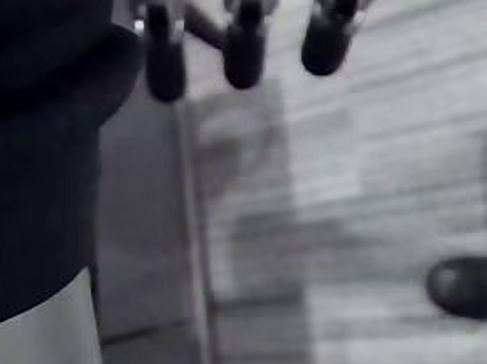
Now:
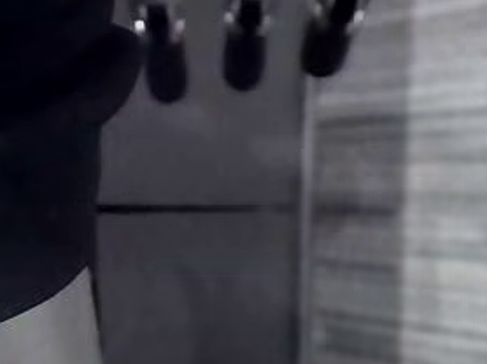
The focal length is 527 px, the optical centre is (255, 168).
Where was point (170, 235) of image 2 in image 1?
out of view
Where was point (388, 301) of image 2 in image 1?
out of view
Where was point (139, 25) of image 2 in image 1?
on the gripper
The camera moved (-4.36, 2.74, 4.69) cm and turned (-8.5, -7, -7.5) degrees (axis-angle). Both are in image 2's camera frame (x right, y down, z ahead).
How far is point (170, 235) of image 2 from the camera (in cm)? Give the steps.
Match in image 1: out of view, so can't triangulate
Estimated depth ≈ 31.0 cm
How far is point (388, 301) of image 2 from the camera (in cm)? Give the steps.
Match in image 1: out of view, so can't triangulate
Estimated depth ≈ 59.6 cm
